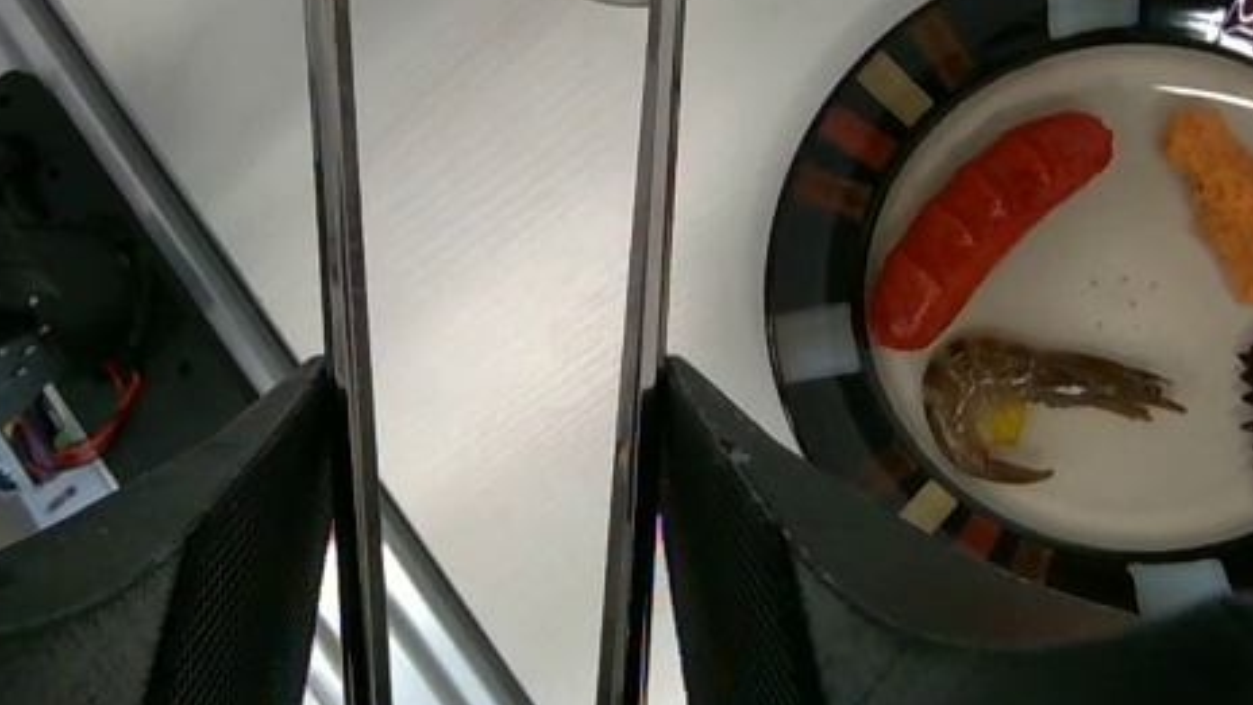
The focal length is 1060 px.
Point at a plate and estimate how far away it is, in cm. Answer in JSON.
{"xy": [1140, 28], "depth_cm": 32.8}
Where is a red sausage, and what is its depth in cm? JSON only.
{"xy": [1043, 160], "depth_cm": 32.1}
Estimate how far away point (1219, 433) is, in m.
0.328
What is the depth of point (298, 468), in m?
0.112
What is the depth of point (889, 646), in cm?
5.6
